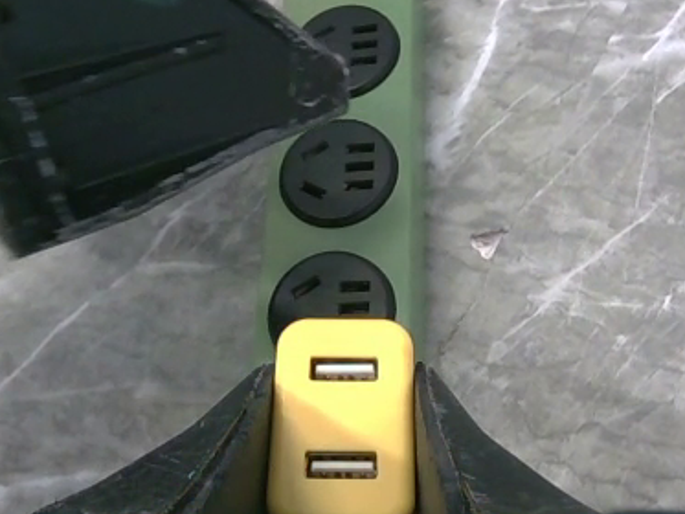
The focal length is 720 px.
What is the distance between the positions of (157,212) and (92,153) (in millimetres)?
135

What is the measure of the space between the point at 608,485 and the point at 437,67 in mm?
155

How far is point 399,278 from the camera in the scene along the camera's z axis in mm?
203

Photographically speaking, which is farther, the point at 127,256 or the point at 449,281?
the point at 127,256

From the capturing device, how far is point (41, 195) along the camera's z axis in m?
0.12

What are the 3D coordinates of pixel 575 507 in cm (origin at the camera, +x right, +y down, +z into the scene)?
(2.6, 2.8, 7.8)

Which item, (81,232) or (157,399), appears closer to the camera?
(81,232)

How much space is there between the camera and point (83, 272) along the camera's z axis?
10.40 inches

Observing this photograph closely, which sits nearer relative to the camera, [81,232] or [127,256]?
[81,232]

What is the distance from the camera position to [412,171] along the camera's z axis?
0.717 feet

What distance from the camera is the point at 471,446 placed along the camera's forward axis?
0.325ft

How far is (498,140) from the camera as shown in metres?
0.25

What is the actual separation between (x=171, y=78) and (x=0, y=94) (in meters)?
0.04

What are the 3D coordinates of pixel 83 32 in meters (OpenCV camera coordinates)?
(-0.046, -0.040, 0.131)

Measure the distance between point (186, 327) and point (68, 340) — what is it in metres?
0.04

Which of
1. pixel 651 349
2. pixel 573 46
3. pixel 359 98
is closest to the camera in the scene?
pixel 651 349

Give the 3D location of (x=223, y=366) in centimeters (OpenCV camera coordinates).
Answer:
(-3.9, 3.6, 23.7)

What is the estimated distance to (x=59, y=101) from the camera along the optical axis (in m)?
0.13

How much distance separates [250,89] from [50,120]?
43 millimetres

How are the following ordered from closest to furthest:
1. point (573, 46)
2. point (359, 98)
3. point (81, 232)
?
point (81, 232), point (359, 98), point (573, 46)

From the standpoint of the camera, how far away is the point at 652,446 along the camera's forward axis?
19.8 cm

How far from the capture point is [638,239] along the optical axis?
0.22 meters

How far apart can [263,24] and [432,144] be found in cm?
10.9
